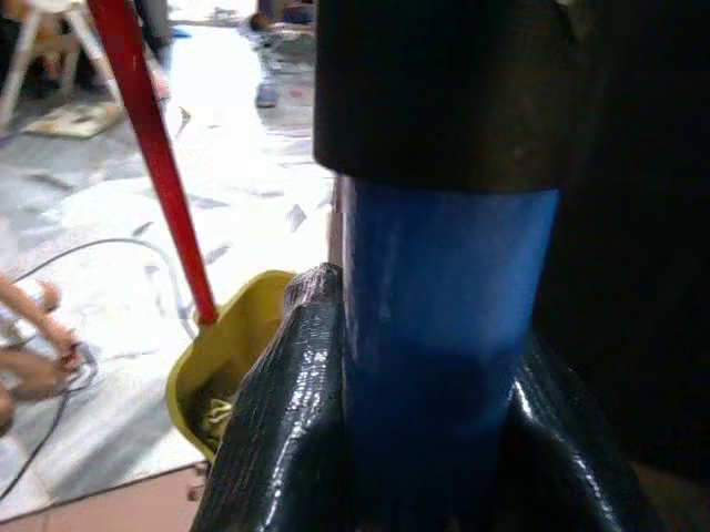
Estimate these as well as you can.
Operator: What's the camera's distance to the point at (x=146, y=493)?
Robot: About 79.6 cm
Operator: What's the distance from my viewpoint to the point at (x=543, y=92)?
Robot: About 5.5 cm
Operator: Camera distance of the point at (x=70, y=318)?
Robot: About 110.8 cm
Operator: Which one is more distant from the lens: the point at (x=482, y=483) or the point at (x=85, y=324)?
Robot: The point at (x=85, y=324)
